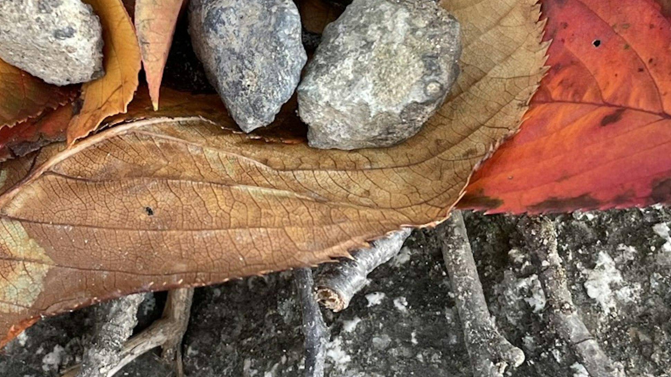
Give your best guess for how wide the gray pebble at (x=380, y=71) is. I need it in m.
0.018 meters
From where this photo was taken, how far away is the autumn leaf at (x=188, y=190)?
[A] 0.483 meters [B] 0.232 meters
[B] 0.232 meters
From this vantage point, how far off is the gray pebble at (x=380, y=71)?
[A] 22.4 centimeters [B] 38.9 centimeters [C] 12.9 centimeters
[A] 22.4 centimeters
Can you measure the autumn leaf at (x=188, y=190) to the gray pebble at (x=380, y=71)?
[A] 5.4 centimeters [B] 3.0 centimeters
[B] 3.0 centimeters
